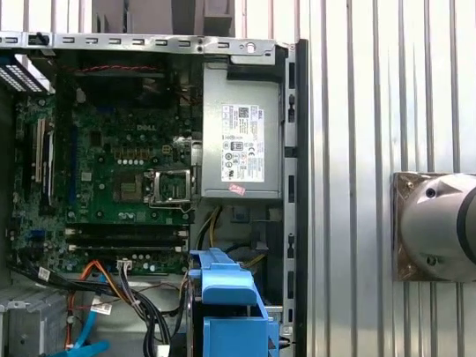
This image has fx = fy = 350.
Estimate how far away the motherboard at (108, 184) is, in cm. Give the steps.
Actual span ~ 24.8 cm
Edge pixels: (14, 178), (194, 190)
Span in pixels = sqrt((194 - 14)**2 + (190 - 178)**2) = 180 px
Distance = focal length * actual span / span in pixels = 350 * 24.8 / 180 = 48.2 cm
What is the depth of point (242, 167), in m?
0.346
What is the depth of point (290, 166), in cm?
33.8
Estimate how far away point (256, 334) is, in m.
0.111
